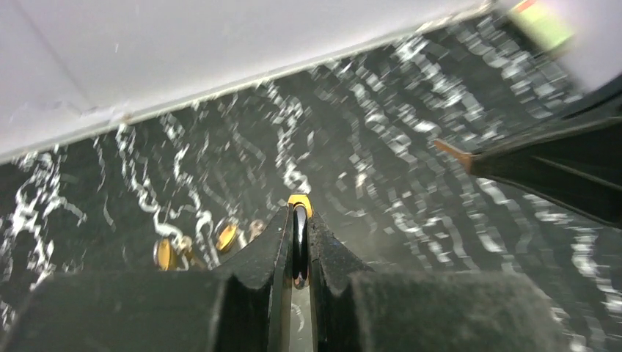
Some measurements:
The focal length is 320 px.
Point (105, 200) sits 39.1 cm from the camera.
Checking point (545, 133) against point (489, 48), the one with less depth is point (545, 133).
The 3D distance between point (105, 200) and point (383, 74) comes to 44.6 cm.
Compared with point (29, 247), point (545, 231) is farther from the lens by 6.0 cm.
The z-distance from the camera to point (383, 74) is 52.1 cm.
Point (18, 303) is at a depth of 33.3 cm.
